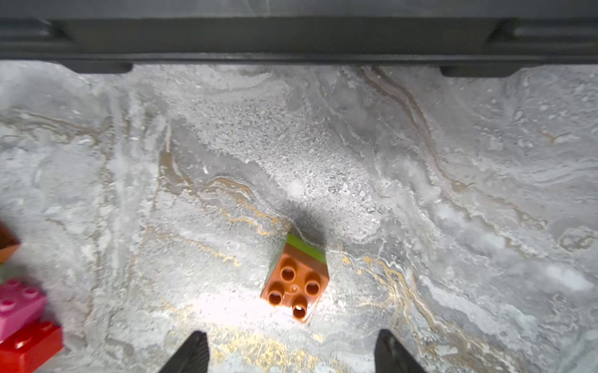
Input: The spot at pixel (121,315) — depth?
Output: 20.3 cm or so.
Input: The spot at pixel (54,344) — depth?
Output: 20.1 cm or so.
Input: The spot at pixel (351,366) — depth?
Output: 20.0 cm or so.
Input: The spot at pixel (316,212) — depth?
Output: 18.9 cm or so.
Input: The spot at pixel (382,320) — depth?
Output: 19.5 cm or so.
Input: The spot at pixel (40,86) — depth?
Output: 18.7 cm or so.
